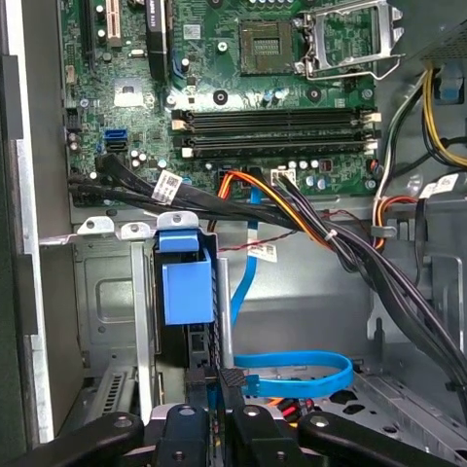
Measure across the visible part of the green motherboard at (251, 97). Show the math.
Actual size ≈ 24.3 cm
Edges: (65, 97), (374, 97)
Size in pixels = 374 − 65 = 309 px
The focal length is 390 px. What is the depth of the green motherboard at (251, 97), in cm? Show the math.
Depth = focal length × actual size / size in pixels = 390 × 24.3 / 309 = 30.7 cm
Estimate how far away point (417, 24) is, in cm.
26.4
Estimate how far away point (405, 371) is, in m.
0.293
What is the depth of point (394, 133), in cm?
30.7
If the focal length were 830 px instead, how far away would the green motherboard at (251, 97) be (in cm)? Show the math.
Depth = focal length × actual size / size in pixels = 830 × 24.3 / 309 = 65.3 cm
